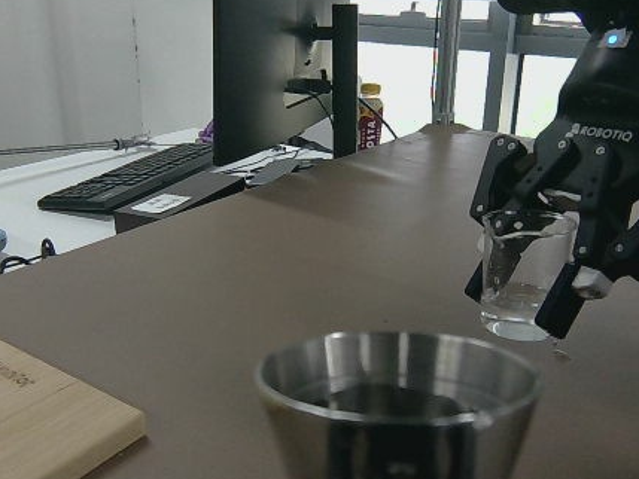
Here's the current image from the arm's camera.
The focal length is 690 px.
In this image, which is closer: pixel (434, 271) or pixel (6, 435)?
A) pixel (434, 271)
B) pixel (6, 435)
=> B
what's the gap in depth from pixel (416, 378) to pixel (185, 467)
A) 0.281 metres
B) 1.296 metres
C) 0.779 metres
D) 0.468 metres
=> A
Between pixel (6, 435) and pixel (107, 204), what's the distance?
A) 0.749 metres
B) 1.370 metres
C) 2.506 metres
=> A
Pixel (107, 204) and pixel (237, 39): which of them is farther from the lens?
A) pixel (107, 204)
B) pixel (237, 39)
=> A
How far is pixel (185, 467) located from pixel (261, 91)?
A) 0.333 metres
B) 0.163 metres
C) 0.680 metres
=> C
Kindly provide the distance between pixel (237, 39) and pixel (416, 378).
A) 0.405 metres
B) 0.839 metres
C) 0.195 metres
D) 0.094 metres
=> B
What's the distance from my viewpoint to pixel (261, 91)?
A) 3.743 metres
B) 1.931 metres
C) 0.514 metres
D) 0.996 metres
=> D
